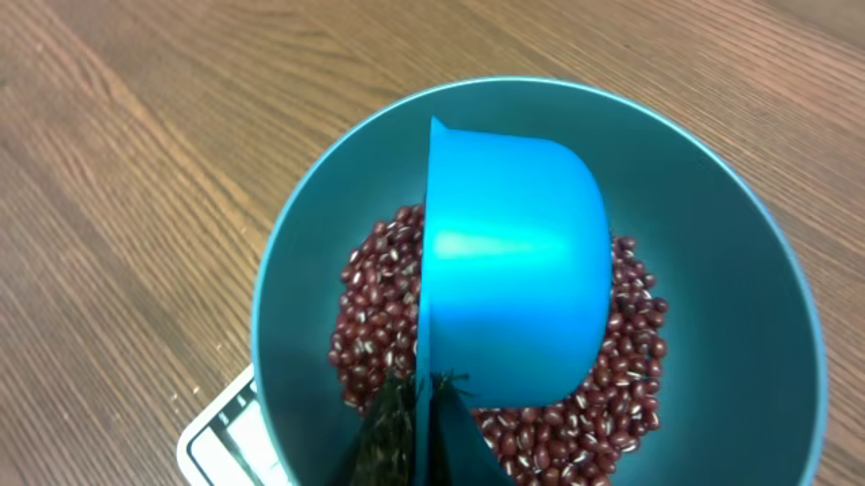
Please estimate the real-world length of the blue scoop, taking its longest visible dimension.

0.070 m

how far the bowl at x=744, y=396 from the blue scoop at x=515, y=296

0.103 m

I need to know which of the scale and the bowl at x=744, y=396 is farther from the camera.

the scale

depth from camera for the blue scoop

0.095 m

